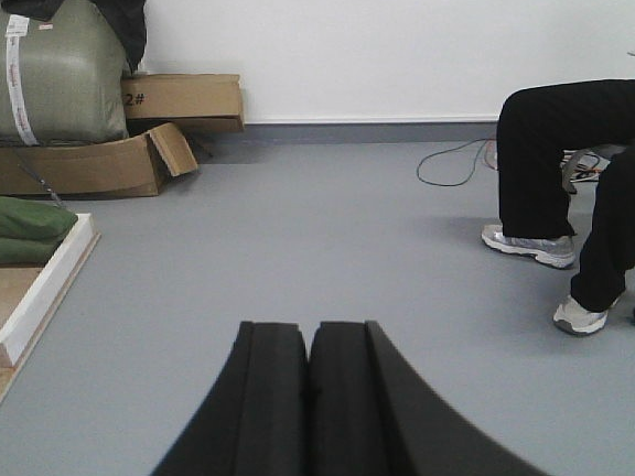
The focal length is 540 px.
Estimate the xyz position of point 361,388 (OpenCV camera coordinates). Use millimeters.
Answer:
(8, 28, 103)

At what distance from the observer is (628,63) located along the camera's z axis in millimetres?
2477

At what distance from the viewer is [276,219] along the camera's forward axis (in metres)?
2.022

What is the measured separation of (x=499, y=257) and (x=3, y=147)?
180.8cm

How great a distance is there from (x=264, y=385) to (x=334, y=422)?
0.014 metres

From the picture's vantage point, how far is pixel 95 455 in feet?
3.790

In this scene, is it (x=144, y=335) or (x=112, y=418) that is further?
(x=144, y=335)

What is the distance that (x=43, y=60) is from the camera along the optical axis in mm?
1926

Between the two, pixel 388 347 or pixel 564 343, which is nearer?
pixel 388 347

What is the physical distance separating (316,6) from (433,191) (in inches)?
36.86

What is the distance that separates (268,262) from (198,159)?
940 mm

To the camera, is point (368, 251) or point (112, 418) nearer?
point (112, 418)

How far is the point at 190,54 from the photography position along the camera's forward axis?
241.8 centimetres

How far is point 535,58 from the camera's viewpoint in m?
2.457

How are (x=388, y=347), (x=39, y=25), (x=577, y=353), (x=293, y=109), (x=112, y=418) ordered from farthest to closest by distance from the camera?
(x=293, y=109) → (x=39, y=25) → (x=577, y=353) → (x=112, y=418) → (x=388, y=347)

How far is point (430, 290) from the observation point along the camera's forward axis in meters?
1.650

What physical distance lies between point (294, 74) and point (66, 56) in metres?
0.969

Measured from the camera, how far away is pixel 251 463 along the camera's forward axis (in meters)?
0.083

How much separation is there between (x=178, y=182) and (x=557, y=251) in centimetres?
148.7

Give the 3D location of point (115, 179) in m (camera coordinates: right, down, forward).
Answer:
(-0.781, -0.228, 2.090)

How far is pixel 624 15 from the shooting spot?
2.354 meters

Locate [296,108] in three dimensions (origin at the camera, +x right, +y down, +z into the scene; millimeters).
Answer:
(-103, -620, 2578)

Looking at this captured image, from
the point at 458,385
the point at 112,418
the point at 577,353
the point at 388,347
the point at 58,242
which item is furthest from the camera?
the point at 58,242
